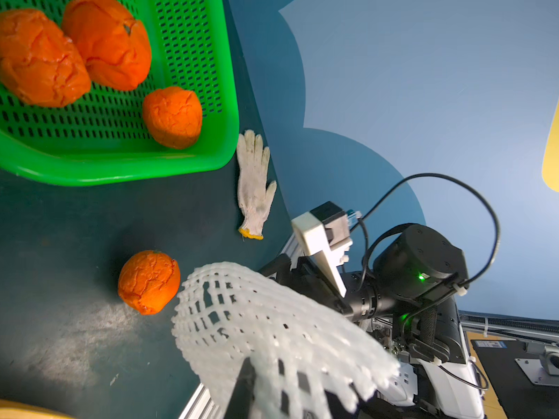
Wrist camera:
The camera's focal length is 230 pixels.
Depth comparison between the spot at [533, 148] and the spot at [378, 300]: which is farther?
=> the spot at [533, 148]
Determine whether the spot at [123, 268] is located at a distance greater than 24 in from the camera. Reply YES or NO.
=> NO
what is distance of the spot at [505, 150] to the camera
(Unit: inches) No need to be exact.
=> about 18 in
